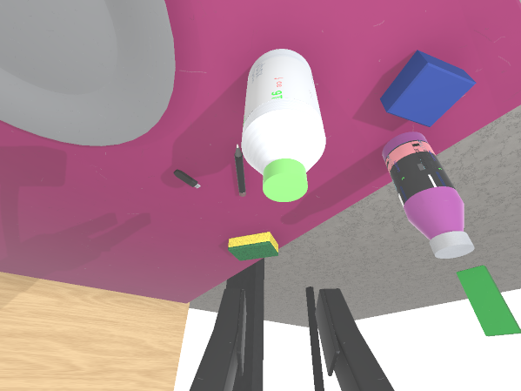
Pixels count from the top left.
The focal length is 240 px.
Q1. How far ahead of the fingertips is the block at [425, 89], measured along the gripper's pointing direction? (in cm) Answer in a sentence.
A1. Projected onto the approach axis, the distance from the fingertips to the block at [425, 89] comes to 15.9 centimeters.

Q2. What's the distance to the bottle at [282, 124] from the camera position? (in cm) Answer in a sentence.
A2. The distance between the lens and the bottle at [282, 124] is 15.9 centimeters.

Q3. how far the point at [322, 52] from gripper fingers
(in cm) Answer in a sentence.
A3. From the fingertips, the distance to the point at [322, 52] comes to 21.4 centimeters.

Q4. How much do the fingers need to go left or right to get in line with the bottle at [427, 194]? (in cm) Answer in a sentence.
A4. Compared with the fingertips, the bottle at [427, 194] sits off to the side by 15.1 centimeters right.

